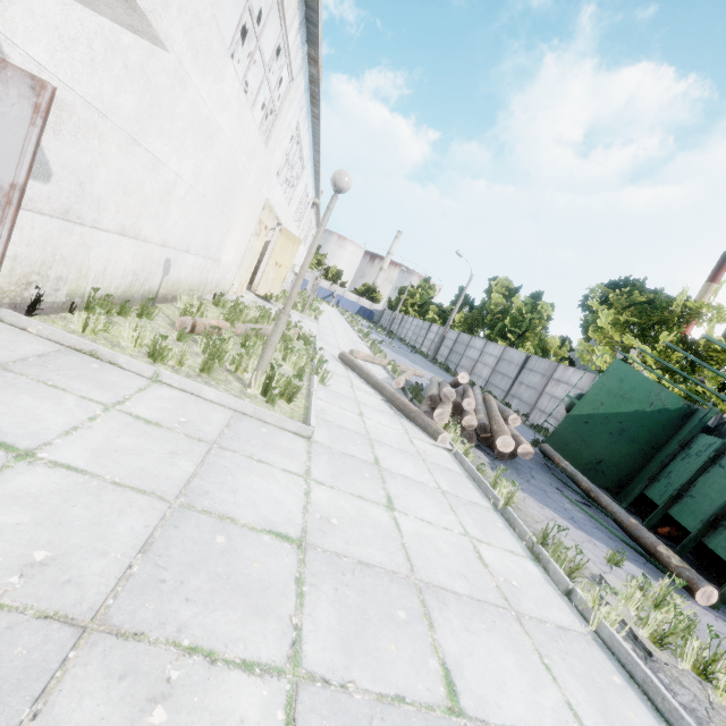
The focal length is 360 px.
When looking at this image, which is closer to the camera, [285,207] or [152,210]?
[152,210]

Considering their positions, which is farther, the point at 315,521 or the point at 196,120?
the point at 196,120

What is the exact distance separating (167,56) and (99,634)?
6.52m

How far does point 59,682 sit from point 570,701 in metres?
3.07

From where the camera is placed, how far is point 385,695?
1.99m

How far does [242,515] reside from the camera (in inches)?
112

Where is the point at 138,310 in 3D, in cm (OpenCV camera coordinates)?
(-396, -93, 641)

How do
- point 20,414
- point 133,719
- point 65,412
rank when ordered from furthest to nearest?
point 65,412 → point 20,414 → point 133,719

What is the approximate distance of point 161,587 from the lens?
201 cm

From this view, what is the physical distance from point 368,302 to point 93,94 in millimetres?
69674

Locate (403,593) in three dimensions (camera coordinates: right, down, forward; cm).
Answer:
(31, 179, 281)

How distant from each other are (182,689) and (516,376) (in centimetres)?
2411

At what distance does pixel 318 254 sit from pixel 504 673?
73993 millimetres

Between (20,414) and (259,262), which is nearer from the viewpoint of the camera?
(20,414)

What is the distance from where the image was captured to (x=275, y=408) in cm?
528

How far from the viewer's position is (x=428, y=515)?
13.9ft

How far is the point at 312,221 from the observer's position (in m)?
33.9

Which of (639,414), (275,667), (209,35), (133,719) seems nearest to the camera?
(133,719)

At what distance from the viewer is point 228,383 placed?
540cm

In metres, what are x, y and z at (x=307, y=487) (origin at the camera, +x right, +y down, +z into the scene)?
(-0.55, 1.25, 3.66)

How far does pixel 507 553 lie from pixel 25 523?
4410mm

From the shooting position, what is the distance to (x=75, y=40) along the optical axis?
3.57 meters

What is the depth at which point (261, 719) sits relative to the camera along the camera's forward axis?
1.63 metres
